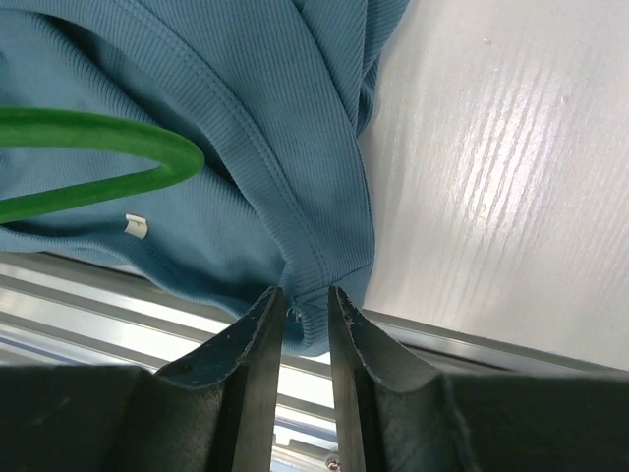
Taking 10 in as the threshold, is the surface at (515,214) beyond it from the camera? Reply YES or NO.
NO
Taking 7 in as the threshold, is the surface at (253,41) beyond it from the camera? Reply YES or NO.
NO
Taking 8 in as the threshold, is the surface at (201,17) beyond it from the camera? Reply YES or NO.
NO
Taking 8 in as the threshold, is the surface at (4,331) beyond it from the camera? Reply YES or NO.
YES
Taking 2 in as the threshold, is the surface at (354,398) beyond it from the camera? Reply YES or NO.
YES
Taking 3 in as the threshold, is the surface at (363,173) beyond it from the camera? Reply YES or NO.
YES
